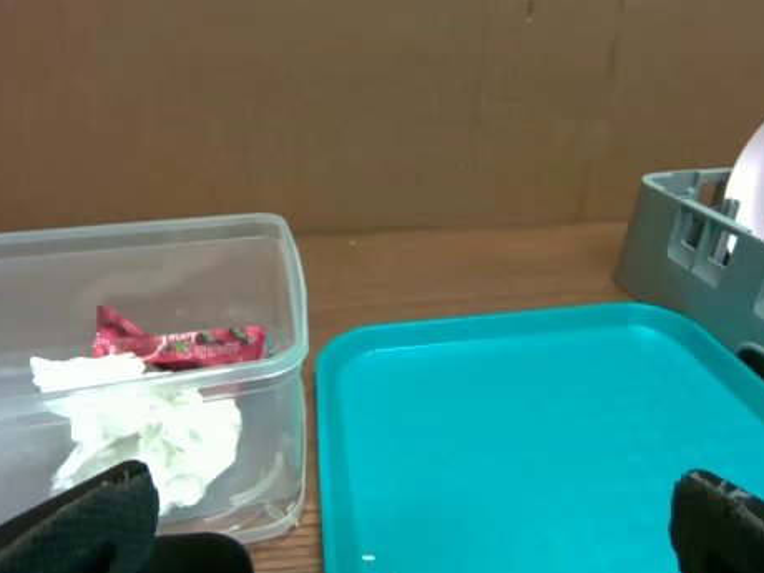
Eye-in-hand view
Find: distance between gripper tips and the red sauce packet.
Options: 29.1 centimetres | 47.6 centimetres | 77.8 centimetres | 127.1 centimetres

29.1 centimetres

